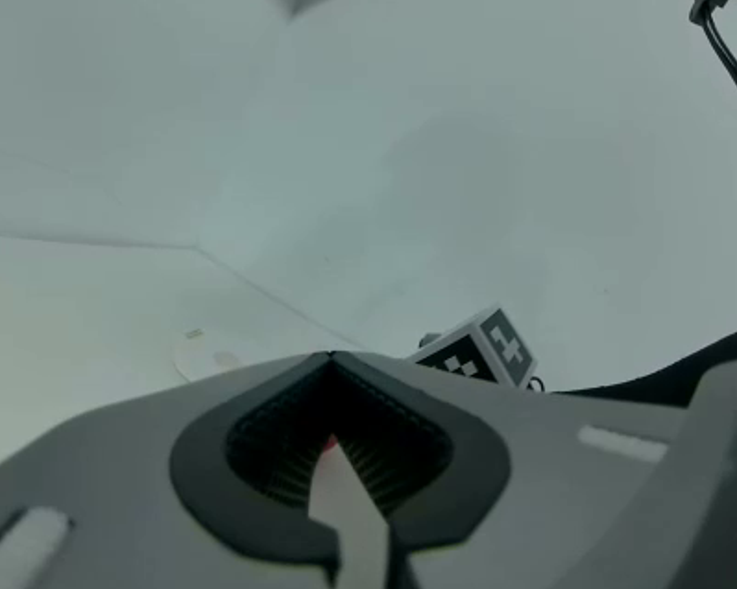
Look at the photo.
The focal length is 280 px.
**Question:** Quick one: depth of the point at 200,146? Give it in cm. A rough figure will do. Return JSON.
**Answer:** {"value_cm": 57}

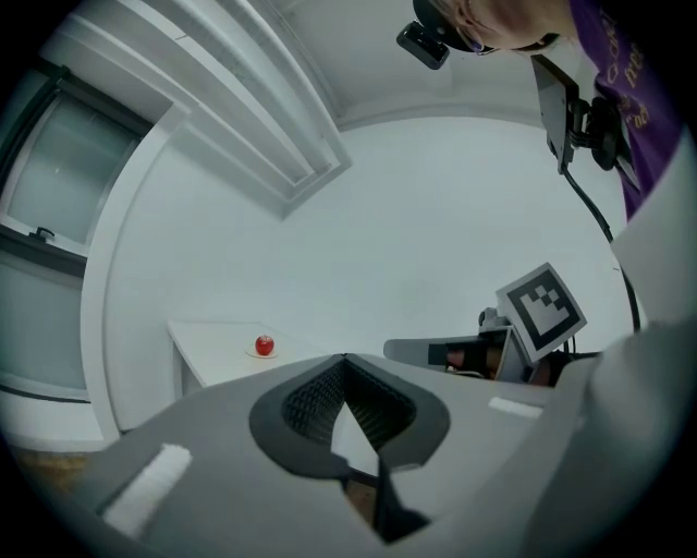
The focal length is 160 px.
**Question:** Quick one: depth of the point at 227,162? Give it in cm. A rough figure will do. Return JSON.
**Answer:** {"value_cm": 74}

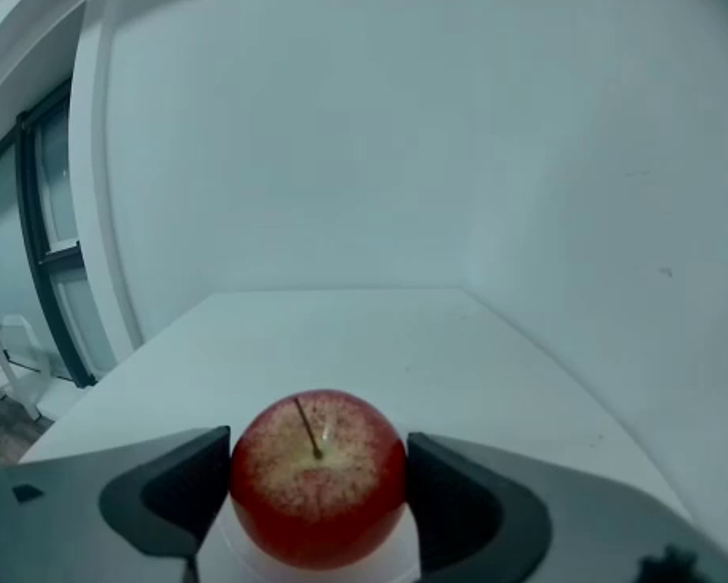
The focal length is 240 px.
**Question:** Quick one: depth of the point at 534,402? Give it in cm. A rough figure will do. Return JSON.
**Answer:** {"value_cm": 22}

